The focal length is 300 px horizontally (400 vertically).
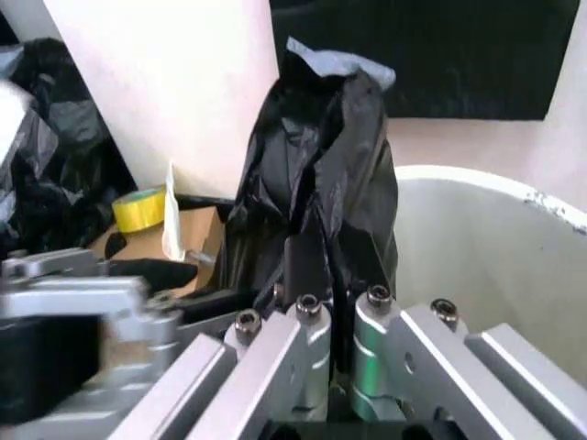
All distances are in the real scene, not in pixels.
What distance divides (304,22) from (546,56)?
250 millimetres

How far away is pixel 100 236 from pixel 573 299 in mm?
734

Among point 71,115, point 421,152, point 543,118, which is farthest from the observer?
point 71,115

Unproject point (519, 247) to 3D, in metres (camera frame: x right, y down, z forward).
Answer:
(0.166, 0.014, 0.212)

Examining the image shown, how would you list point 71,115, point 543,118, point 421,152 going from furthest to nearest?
point 71,115 > point 421,152 > point 543,118

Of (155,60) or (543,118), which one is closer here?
(543,118)

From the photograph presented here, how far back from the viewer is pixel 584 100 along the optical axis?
0.321 metres

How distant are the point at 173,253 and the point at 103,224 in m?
0.226

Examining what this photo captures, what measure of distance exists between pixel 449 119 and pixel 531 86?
8.8cm

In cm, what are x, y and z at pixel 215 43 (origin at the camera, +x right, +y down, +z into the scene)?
(-11.0, -20.1, 44.5)

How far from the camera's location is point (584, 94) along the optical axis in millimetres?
319

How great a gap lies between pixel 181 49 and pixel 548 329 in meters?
0.513

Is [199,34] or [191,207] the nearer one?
[199,34]

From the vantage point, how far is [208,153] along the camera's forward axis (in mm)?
569

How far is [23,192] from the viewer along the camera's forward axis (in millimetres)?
518

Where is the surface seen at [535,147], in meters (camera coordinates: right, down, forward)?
(0.302, -0.069, 0.361)

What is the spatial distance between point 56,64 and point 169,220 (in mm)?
370

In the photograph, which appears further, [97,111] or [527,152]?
[97,111]

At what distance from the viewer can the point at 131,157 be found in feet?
2.142

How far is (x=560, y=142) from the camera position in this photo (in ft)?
1.145

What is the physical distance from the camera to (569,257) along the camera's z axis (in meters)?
0.189

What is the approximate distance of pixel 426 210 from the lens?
9.41 inches

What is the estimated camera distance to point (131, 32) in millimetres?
484
